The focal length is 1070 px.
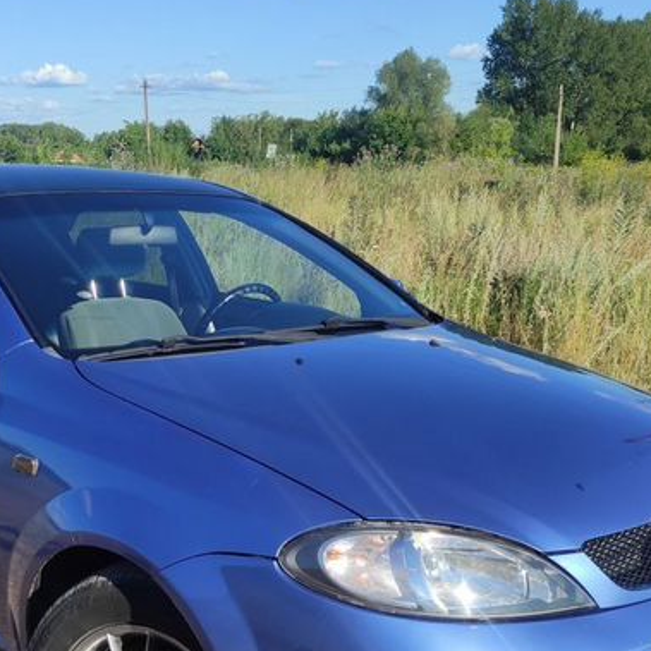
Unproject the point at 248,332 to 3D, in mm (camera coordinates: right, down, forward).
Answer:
(-236, 22, 3259)

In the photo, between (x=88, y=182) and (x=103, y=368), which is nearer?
(x=103, y=368)

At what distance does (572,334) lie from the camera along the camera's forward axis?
705 cm

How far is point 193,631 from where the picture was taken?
7.29ft

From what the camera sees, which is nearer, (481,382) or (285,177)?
(481,382)

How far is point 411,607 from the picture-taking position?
6.80 ft

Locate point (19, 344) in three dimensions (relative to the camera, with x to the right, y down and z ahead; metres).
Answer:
(-0.81, 0.05, 2.81)

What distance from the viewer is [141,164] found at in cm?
1601

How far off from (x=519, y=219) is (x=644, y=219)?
168 cm

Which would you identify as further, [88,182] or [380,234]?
[380,234]

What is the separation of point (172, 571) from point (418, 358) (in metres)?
1.17

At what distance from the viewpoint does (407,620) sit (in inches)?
80.6

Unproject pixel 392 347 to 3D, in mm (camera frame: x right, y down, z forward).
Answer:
(202, 69, 3236)

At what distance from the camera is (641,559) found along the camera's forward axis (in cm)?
228

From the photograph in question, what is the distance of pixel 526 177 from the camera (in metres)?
19.7

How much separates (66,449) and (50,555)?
262mm

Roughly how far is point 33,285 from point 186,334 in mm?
458

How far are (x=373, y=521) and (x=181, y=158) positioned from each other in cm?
1695

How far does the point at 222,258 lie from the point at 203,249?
85 millimetres

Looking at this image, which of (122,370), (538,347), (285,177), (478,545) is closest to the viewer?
(478,545)

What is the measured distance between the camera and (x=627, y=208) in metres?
11.6

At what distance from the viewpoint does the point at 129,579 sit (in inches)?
93.3

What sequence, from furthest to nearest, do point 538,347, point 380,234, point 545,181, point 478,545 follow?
point 545,181, point 380,234, point 538,347, point 478,545
